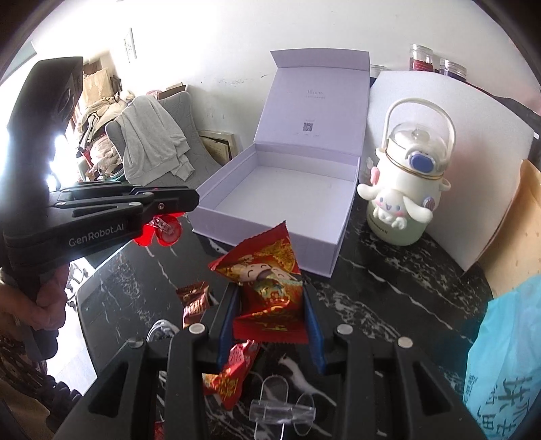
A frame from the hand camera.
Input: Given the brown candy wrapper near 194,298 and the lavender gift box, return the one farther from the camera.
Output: the lavender gift box
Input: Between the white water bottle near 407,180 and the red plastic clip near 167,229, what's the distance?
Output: around 242 millimetres
